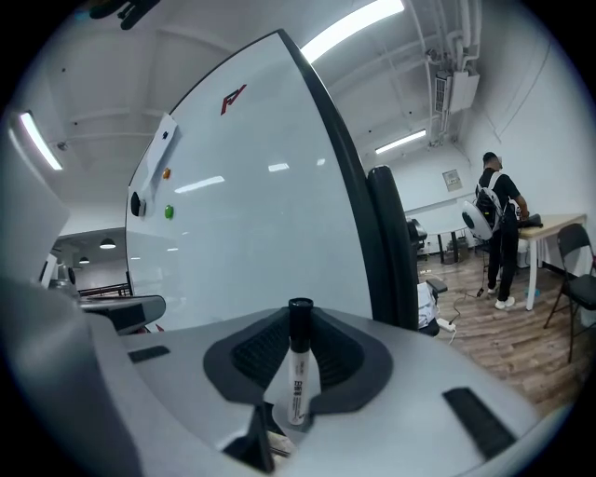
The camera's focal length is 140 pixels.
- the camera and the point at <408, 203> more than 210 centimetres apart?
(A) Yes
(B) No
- (A)
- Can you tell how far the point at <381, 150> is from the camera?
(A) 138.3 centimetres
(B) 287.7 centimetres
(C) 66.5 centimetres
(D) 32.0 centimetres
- (B)
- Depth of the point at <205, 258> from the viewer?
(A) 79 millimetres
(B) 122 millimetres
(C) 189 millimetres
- (C)
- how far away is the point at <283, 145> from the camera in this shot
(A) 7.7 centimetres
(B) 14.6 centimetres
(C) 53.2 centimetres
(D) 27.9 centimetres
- (B)
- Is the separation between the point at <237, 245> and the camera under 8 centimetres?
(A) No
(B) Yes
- (A)
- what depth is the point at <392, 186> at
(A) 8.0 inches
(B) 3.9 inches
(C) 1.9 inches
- (B)
